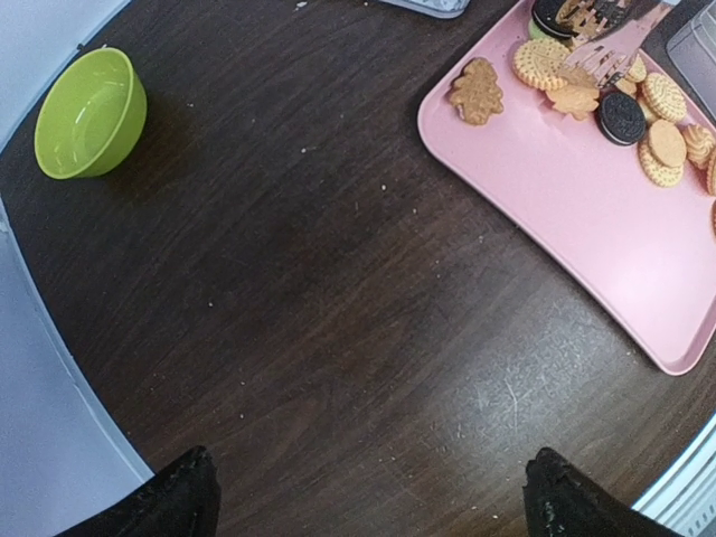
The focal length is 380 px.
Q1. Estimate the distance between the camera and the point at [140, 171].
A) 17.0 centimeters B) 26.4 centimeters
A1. B

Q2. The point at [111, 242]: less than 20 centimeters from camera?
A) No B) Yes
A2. A

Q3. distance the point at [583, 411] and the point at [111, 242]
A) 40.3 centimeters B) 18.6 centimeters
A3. A

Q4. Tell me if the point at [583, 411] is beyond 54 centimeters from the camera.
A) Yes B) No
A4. B

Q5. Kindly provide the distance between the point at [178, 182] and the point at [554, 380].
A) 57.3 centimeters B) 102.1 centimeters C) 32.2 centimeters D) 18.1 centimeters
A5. C

